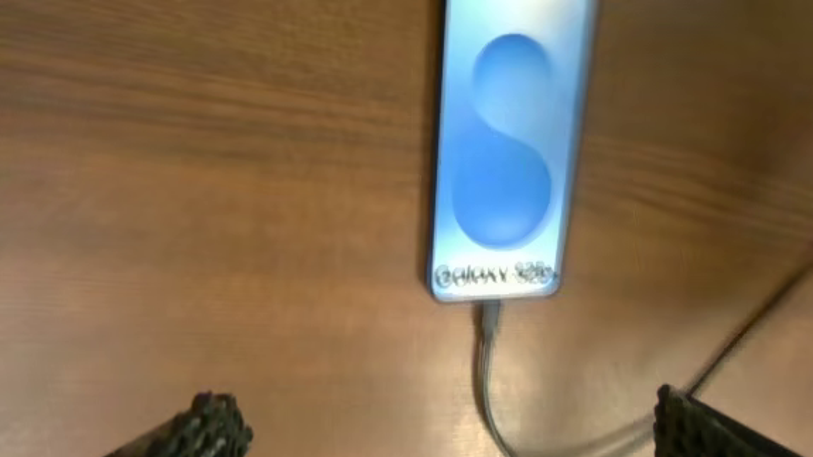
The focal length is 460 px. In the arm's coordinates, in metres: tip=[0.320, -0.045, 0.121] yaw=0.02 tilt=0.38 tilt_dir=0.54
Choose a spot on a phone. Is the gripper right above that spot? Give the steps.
Phone: pixel (516, 41)
Where the gripper would land: (358, 252)
Error right in the image ~ 0.075 m
Error up in the image ~ 0.097 m
Image right, in the arm's axes = (cos(yaw), sin(yaw)) = (cos(0.02), sin(0.02)) = (1.000, 0.020)
Image up, in the arm's axes = (-sin(yaw), cos(yaw)) = (-0.020, 1.000)
Move = error right * image right + error up * image up = 0.075 * (1.000, 0.020) + 0.097 * (-0.020, 1.000) = (0.073, 0.099) m
Goal = tip + move = (0.320, -0.045) + (0.073, 0.099) = (0.393, 0.054) m
Length of the move = sqrt(0.073**2 + 0.099**2) = 0.123 m
Lined up (within 0.02 m)? 0.123 >= 0.02, so no
